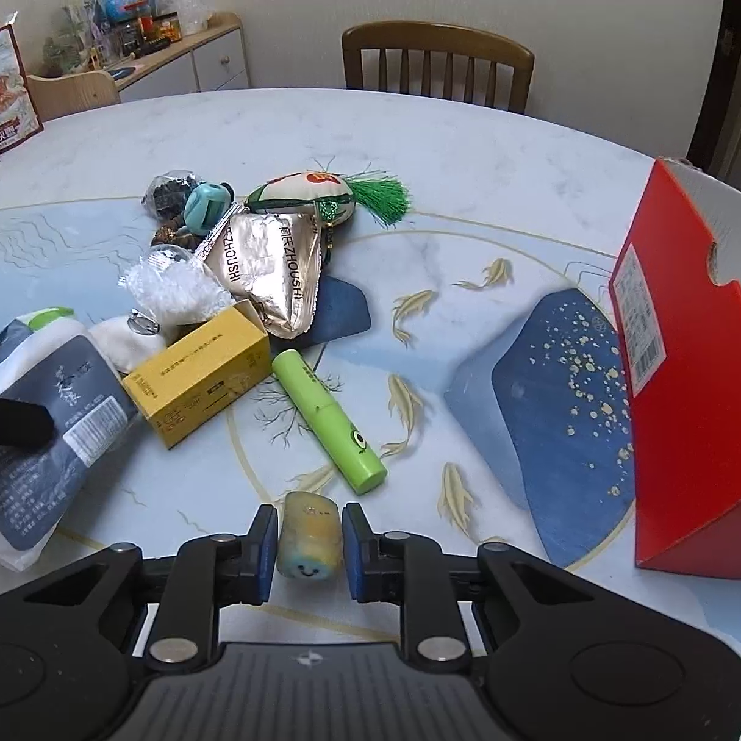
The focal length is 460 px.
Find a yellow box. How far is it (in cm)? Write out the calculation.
Pixel: (204, 382)
Endpoints: (143, 415), (263, 331)
Apparent size = √((263 − 143)² + (415 − 331)²) = 146 px
Physical size ≈ 7.1 cm
Depth = focal length × physical size ÷ apparent size = 460 × 7.1 ÷ 146 = 22.4 cm
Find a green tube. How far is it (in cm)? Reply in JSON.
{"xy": [329, 421], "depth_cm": 20.7}
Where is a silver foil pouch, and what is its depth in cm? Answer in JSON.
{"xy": [268, 275], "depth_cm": 24.8}
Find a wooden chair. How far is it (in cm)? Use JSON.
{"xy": [437, 39], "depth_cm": 76.5}
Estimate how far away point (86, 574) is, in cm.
7.7
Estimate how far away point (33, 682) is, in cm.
4.3
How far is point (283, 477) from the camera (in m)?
0.210
